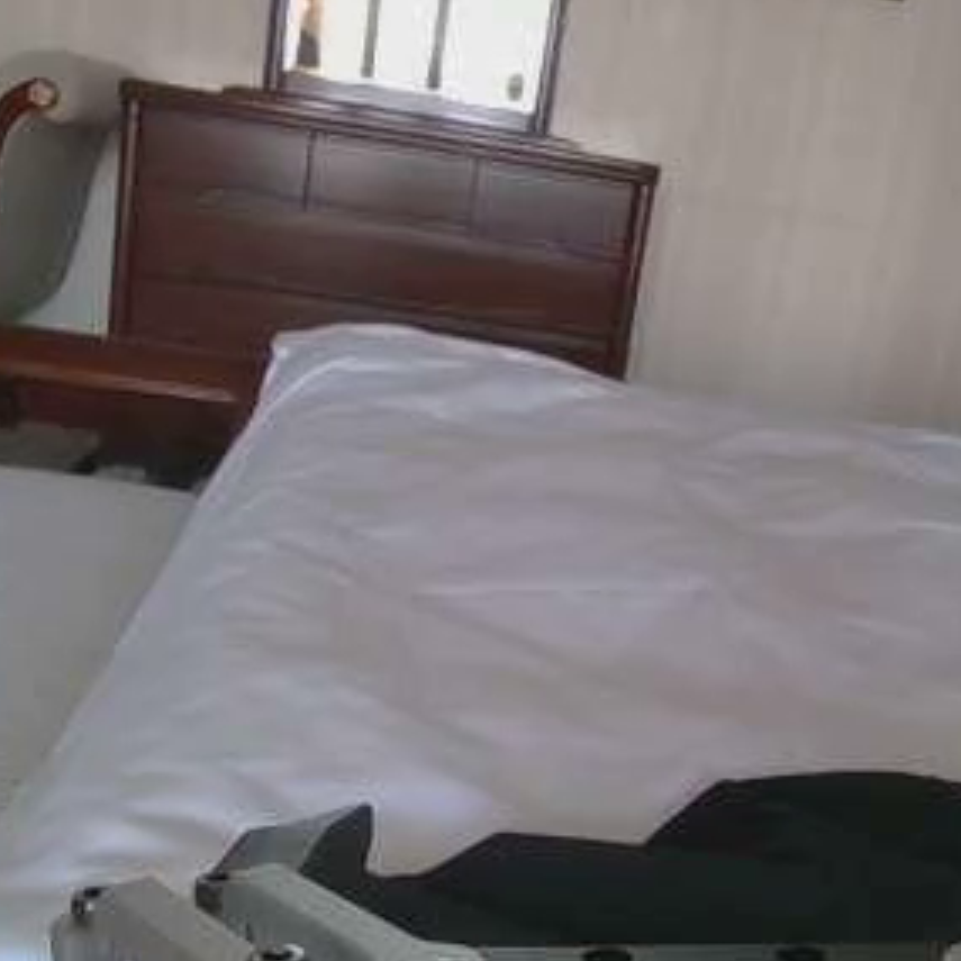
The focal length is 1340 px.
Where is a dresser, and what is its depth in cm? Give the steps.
Pixel: (274, 214)
Edge pixels: (120, 203), (636, 287)
Apparent size = sqrt((636 - 120)**2 + (287 - 203)**2) = 523 px
Actual size ~ 113.7 cm
Depth = focal length * actual size / apparent size = 1340 * 113.7 / 523 = 291.3 cm
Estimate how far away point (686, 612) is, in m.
0.76
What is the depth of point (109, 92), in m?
2.76
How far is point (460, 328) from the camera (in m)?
3.02
